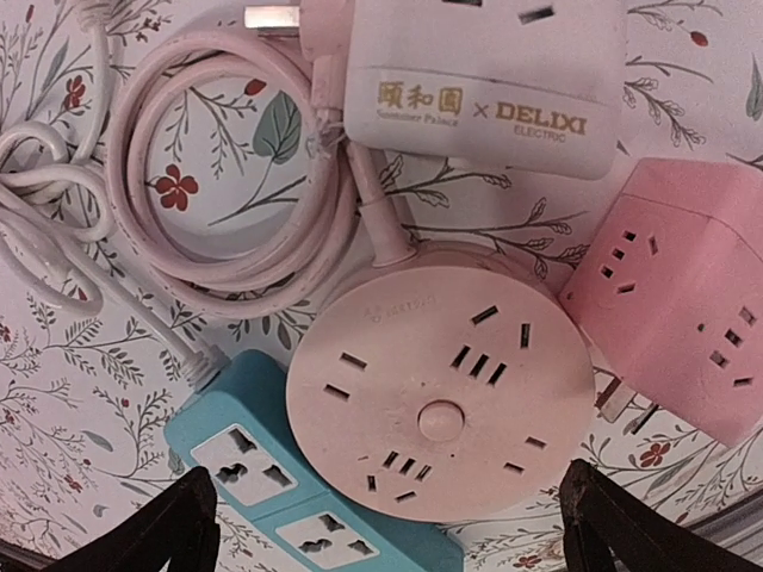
Prompt: Under the rule 'ignore the teal power strip unless it is the nearer of it and the white cube socket seen at (483, 84) to the lens', is the teal power strip ignored?
Response: yes

Prompt: Which side edge, right or left, would the pink cube socket seen at (680, 316) leave the frame through if it took the longest horizontal path out?
Response: left

Prompt: With 12 o'clock as straight ahead, which is closer to the direction of the pink cube socket seen at (680, 316) for a viewer at the camera looking where it looks: 9 o'clock or 3 o'clock?
Response: 3 o'clock

Prompt: Which way could the white cube socket seen at (483, 84) slide in the image and risk hitting the teal power strip, left or right?
Response: left

Prompt: Suppose a depth-based mist overlay is applied to the picture. Which of the white cube socket seen at (483, 84) or the teal power strip would be hidden more by the mist?
Response: the teal power strip

